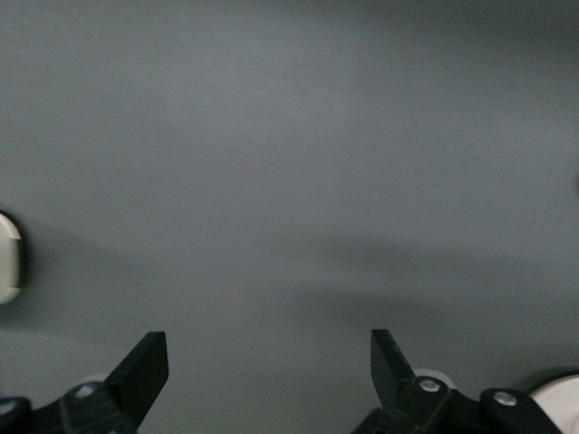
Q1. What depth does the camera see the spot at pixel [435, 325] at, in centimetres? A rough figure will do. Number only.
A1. 46

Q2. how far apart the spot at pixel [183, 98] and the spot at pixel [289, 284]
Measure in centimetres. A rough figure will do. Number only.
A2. 27

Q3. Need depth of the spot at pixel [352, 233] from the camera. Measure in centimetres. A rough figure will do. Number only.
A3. 44

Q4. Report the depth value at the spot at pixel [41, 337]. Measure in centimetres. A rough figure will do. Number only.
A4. 50

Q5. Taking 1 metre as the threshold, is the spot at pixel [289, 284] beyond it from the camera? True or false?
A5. false

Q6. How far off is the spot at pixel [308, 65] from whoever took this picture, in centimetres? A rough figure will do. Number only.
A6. 41

